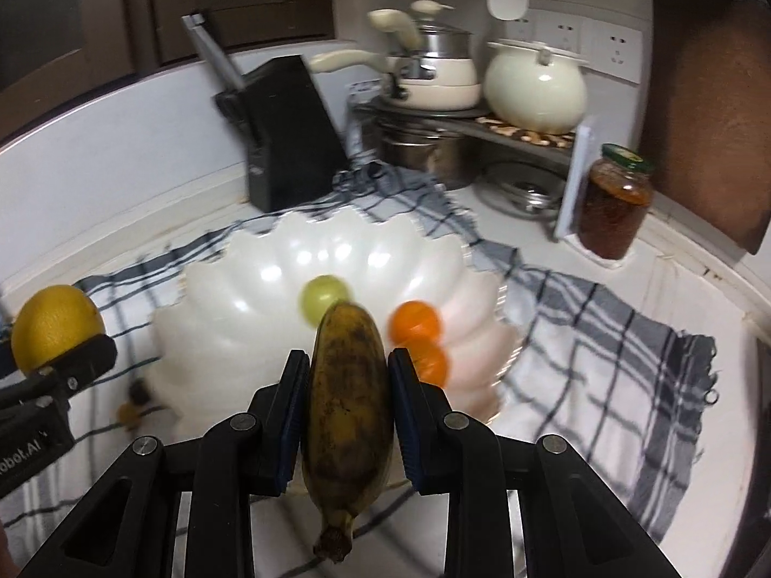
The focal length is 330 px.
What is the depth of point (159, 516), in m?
0.046
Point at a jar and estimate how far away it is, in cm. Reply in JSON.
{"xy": [617, 200], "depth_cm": 31.0}
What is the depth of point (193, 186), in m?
0.497
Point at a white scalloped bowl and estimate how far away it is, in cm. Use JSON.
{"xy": [230, 334], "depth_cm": 29.6}
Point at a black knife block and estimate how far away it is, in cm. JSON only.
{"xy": [296, 153], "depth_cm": 46.0}
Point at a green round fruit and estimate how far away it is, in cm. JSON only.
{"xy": [323, 290], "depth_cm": 28.6}
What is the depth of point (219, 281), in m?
0.309
